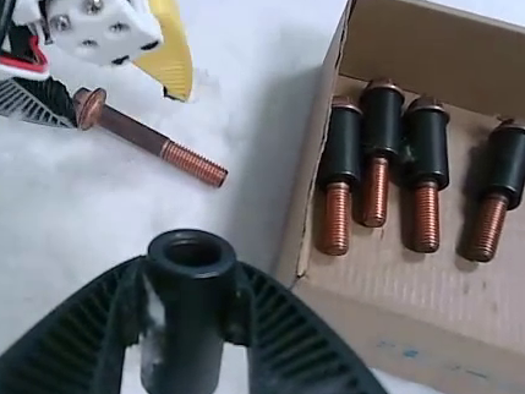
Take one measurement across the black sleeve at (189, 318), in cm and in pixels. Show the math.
Physical span ≈ 1.9 cm
Edges: (146, 309), (227, 326)
Span in pixels = √((227 − 146)² + (326 − 309)²) = 83 px
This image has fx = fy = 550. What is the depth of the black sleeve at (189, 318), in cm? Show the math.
Distance = focal length × physical span / span in pixels = 550 × 1.9 / 83 = 12.6 cm
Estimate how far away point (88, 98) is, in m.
0.238
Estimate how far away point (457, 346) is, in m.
0.174
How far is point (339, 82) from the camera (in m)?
0.277
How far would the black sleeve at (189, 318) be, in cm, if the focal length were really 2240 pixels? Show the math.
Distance = focal length × physical span / span in pixels = 2240 × 1.9 / 83 = 51.3 cm
